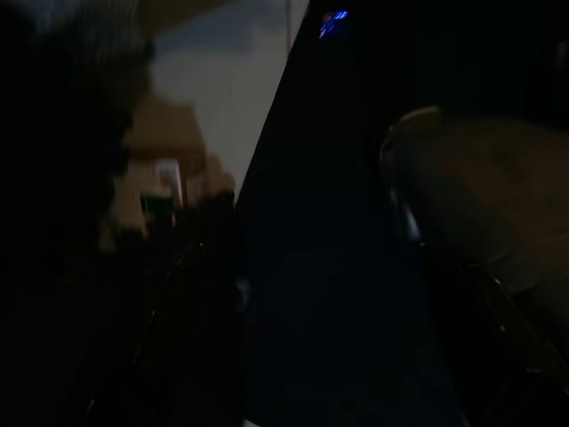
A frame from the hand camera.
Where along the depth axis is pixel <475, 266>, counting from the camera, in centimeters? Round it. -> 8 cm
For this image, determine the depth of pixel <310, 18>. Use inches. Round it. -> 20 in
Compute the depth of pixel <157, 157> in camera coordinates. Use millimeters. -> 485 mm
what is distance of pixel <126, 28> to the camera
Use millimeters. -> 393 mm
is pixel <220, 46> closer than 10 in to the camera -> no
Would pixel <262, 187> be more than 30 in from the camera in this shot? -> no
